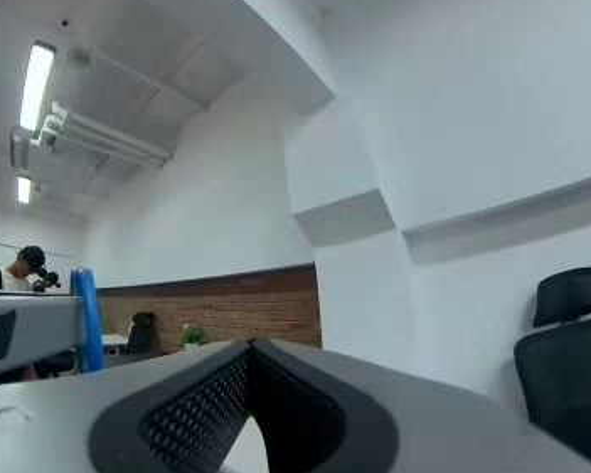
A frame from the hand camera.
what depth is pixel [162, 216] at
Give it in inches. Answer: about 93.6 in
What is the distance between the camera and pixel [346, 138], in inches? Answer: about 42.0 in
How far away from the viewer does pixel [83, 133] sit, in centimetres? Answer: about 185.7 cm
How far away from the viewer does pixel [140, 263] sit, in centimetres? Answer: about 253.0 cm
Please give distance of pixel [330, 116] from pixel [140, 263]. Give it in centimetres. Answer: about 252.8 cm
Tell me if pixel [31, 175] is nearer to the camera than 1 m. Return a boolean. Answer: false
